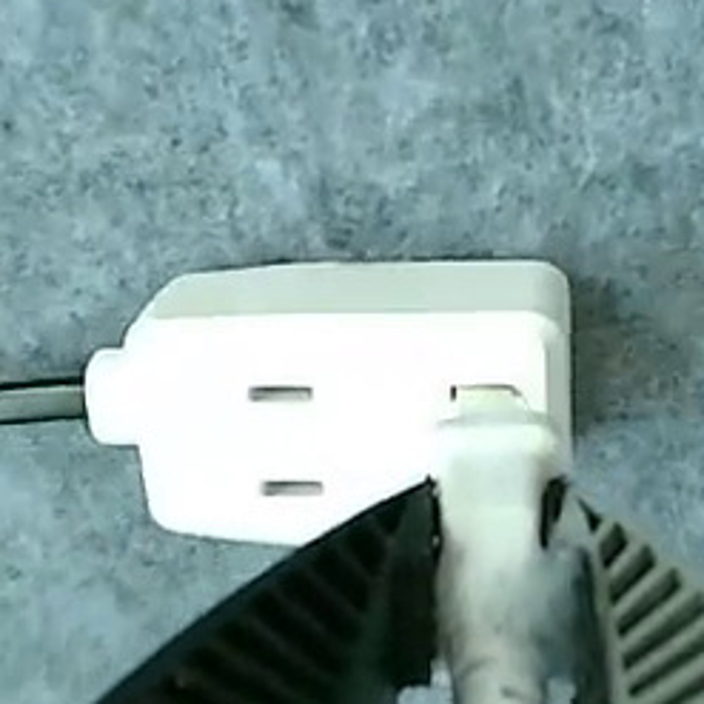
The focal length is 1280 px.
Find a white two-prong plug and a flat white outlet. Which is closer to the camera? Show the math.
White two-prong plug: at (500, 591), depth ~ 12.2 cm
Flat white outlet: at (323, 397), depth ~ 14.3 cm
Compare the depths: 12.2 < 14.3
Closer: white two-prong plug
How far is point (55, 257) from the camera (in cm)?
15.8
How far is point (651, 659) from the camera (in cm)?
10.2
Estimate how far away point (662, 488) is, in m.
0.17
